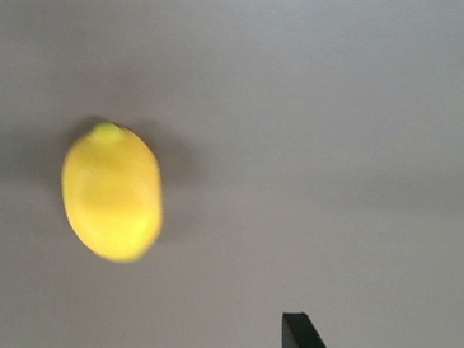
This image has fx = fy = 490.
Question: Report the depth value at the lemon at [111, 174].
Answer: Approximately 28.8 cm.

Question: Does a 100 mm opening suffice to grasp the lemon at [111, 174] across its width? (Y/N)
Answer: Y.

